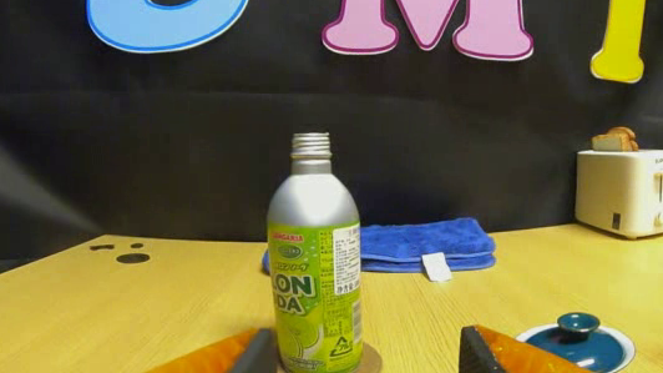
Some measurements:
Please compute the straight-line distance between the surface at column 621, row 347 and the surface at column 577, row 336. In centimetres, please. 3.0
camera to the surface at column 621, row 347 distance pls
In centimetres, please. 16.9
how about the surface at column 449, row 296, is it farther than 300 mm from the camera yep
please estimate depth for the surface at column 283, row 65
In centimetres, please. 55.3
